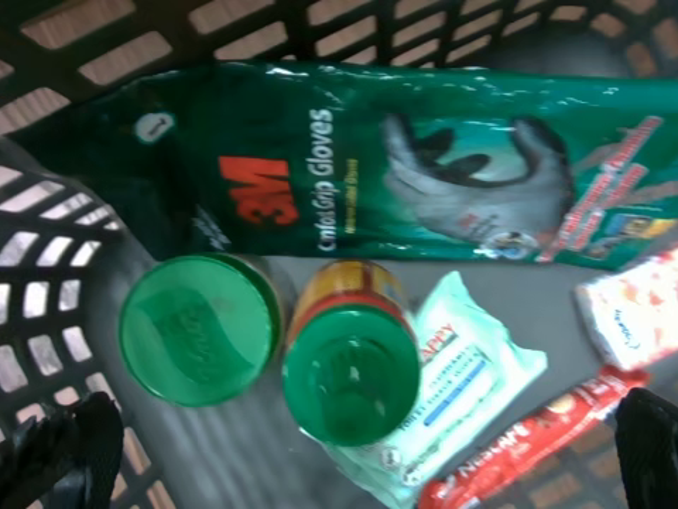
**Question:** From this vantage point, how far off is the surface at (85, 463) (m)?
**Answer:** 0.080

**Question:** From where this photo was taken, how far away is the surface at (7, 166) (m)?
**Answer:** 0.170

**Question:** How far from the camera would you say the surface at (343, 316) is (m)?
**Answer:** 0.141

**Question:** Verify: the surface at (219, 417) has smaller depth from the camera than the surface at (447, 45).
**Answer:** No

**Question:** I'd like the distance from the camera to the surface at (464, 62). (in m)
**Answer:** 0.250

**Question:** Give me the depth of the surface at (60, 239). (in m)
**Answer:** 0.237

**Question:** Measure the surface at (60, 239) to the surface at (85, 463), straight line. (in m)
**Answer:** 0.188

